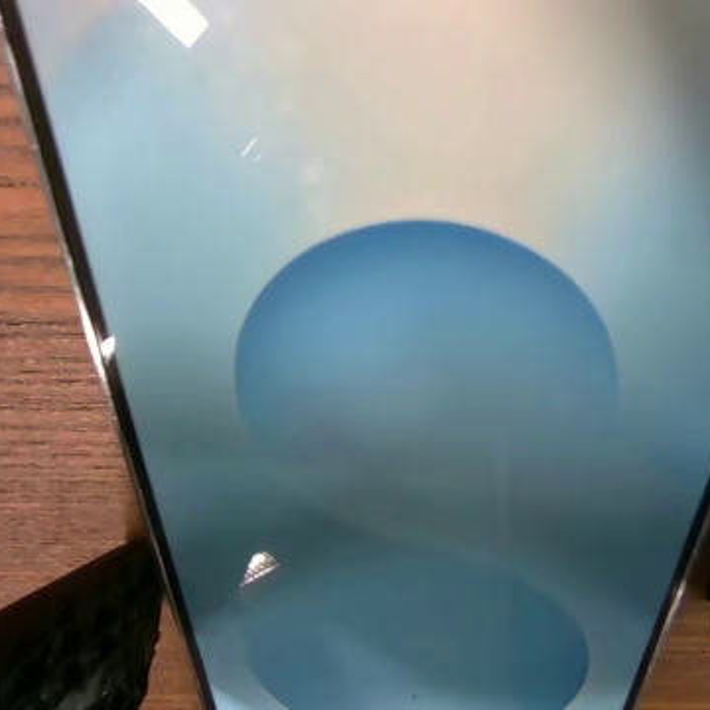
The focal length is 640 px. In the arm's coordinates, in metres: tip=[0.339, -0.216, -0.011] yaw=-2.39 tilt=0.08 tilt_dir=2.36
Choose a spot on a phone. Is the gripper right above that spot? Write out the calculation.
Phone: at (442, 215)
Going straight down, the gripper lands at: (444, 583)
Gap right in the picture ~ -0.001 m
Gap up in the picture ~ 0.058 m
Picture right, in the arm's axes = (cos(yaw), sin(yaw)) = (cos(-2.39), sin(-2.39)) = (-0.731, -0.683)
Picture up, in the arm's axes = (-sin(yaw), cos(yaw)) = (0.683, -0.731)
Move = gap right * picture right + gap up * picture up = -0.001 * (-0.731, -0.683) + 0.058 * (0.683, -0.731) = (0.040, -0.042) m
Goal = tip + move = (0.339, -0.216) + (0.040, -0.042) = (0.379, -0.258) m
Length of the move = sqrt(0.040**2 + (-0.042)**2) = 0.058 m
Lined up (within 0.02 m)? 0.058 >= 0.02, so no
